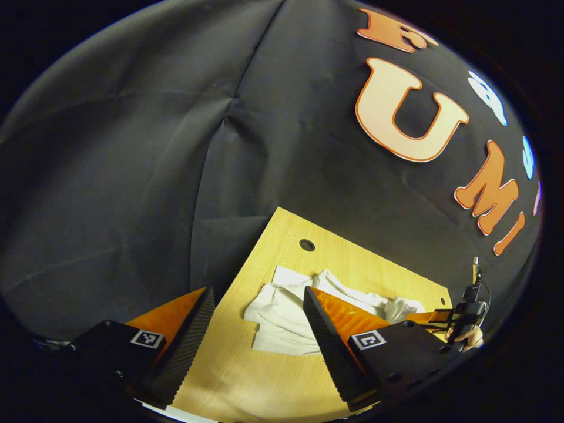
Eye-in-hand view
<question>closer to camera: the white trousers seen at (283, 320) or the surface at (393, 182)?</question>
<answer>white trousers seen at (283, 320)</answer>
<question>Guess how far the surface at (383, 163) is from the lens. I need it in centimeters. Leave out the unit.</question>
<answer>48.3</answer>
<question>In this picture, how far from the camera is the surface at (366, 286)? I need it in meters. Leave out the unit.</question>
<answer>0.522</answer>
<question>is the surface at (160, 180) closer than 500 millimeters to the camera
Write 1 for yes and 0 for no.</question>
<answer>1</answer>
